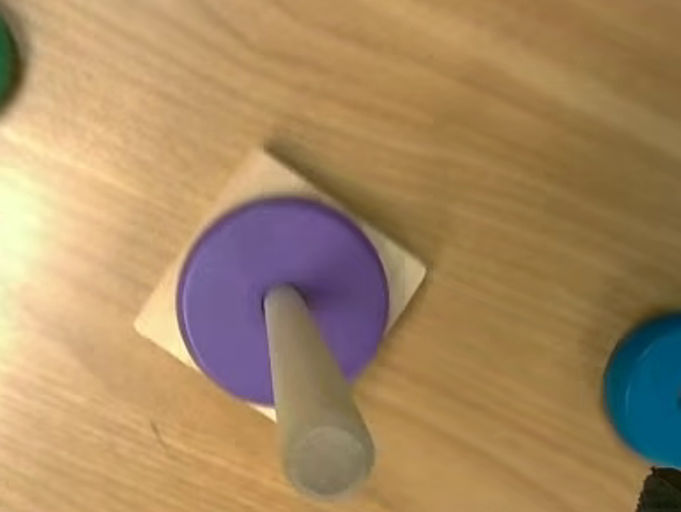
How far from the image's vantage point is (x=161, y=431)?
0.284 m

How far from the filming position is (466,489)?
11.90 inches

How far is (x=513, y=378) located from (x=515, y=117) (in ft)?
0.362

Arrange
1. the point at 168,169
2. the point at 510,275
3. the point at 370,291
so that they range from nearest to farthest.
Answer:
the point at 370,291, the point at 168,169, the point at 510,275

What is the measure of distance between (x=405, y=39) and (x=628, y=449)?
0.665 ft

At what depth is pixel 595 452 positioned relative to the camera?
1.009ft

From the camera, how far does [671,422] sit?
288 millimetres

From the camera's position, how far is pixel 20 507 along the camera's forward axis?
280 mm

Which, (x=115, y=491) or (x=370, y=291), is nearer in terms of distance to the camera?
(x=370, y=291)

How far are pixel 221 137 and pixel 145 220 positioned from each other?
1.79 inches

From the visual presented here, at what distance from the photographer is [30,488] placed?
0.917 ft

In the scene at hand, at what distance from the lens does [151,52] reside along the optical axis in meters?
0.268

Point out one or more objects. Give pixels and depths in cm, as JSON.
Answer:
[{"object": "peg", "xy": [312, 392], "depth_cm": 14.2}]

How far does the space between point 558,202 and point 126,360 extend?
0.192 m

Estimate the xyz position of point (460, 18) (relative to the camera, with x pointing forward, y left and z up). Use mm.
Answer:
(280, -49, 96)

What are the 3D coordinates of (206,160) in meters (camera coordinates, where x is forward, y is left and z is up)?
(0.274, 0.054, 0.038)

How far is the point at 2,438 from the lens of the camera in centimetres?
27.6

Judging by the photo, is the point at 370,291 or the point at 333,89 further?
the point at 333,89
